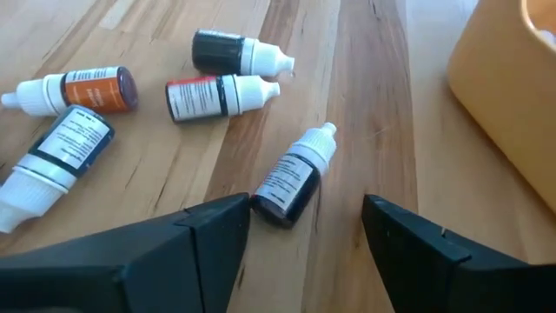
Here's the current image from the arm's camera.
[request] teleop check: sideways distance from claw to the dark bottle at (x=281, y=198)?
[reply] 11 mm left
